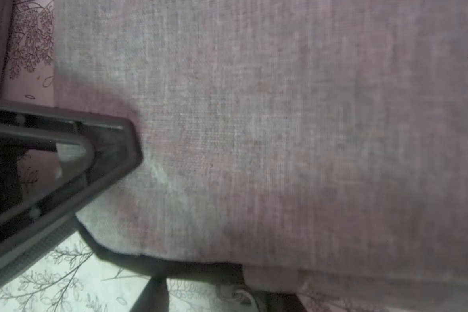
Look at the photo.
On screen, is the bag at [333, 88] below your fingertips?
no
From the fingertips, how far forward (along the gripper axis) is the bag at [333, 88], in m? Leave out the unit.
0.009
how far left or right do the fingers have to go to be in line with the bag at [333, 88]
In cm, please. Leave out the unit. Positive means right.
+3.1
